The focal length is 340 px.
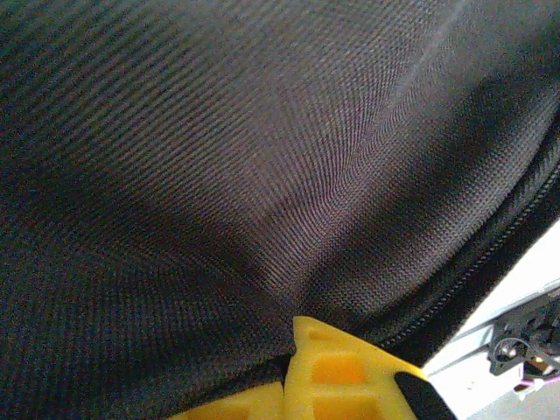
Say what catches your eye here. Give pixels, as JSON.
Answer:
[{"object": "backpack", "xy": [219, 157]}]

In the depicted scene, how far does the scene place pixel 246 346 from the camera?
0.225ft

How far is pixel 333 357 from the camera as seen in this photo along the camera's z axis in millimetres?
72

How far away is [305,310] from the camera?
0.376 ft

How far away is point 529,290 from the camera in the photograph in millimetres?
332

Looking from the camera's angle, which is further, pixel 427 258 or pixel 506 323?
pixel 506 323

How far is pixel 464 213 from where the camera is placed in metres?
0.113

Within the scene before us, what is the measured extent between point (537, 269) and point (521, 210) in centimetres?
26.3

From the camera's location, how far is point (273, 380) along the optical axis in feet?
0.206

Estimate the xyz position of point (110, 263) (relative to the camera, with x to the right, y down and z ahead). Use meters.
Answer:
(-0.039, 0.013, 0.078)

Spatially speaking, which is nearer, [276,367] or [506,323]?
[276,367]

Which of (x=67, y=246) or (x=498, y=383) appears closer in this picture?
(x=67, y=246)

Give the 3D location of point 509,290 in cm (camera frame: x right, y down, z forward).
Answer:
(21.0, 7.5, 31.2)

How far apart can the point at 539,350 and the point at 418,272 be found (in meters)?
0.357

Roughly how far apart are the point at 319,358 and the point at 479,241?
0.082 m

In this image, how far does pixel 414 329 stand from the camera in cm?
11.7

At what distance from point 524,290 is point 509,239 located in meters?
0.267

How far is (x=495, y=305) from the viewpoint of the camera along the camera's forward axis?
1.022 ft
